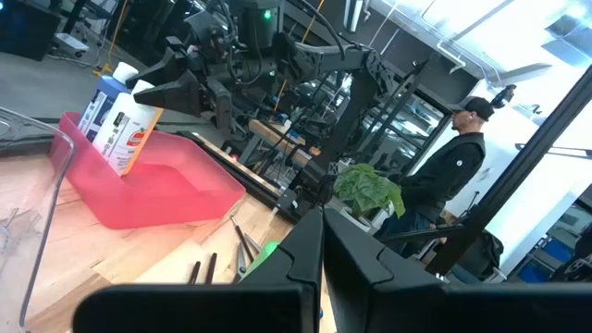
Position of the white bottle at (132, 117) w.r.t. the fingertips, camera axes x right, y up, z backward, in inches. [-8.5, 3.3, -10.4]
